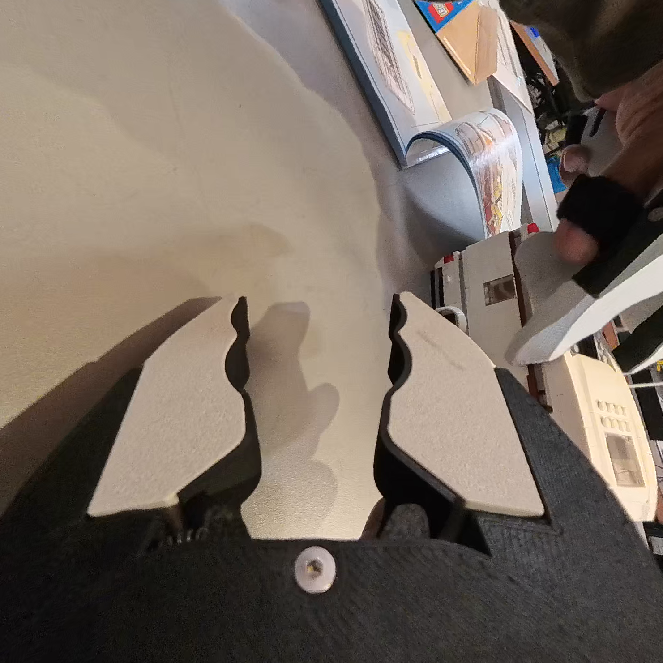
Depth reading at pixel (456,217), in inches? Leave out the unit.
=> 12.8
Depth reading at pixel (253,158), in inches? Leave out the unit.
=> 7.1
Depth reading at pixel (162,233), in inches? Leave out the unit.
=> 5.5
Depth reading at pixel (274,81), in inches? Leave out the unit.
=> 7.9
Depth reading at pixel (255,167), in inches? Leave out the unit.
=> 7.0
Depth reading at pixel (323,247), in inches? Leave out the unit.
=> 7.9
What distance separates pixel (129,263) from the camera, in inches? Leave out the unit.
=> 5.1
